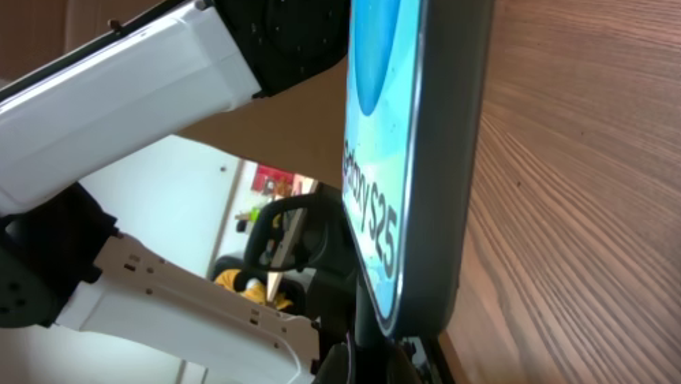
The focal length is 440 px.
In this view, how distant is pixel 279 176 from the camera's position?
227.3 centimetres

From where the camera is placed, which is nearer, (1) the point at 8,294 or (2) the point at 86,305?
(1) the point at 8,294

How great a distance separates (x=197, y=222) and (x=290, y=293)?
703mm

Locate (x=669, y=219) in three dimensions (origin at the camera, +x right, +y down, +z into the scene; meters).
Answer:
(0.214, 0.018, 0.271)

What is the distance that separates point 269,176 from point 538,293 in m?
1.97

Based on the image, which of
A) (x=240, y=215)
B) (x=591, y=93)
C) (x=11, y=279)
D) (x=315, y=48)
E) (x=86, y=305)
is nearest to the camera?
(x=315, y=48)

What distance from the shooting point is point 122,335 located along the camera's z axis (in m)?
0.33

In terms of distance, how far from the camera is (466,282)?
18.68 inches

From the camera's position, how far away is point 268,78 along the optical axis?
0.24m

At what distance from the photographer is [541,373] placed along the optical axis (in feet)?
1.11

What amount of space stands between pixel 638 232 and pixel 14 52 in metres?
0.97

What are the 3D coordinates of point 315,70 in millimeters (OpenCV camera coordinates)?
(-12, -65, 240)

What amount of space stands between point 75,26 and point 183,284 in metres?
0.65

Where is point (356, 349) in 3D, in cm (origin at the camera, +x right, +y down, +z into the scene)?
(0.3, 3.1, 8.7)

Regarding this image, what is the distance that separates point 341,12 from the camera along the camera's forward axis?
0.23 meters

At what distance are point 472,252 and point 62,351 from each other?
3.26 meters

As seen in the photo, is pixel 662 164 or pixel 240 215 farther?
pixel 240 215

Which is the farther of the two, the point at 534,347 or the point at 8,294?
the point at 534,347

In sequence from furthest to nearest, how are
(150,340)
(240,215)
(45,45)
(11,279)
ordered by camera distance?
(240,215)
(45,45)
(150,340)
(11,279)

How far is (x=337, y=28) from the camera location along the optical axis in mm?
230

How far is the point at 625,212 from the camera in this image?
0.30 metres

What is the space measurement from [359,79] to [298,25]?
0.16 meters

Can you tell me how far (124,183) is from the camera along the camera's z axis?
2.57 m
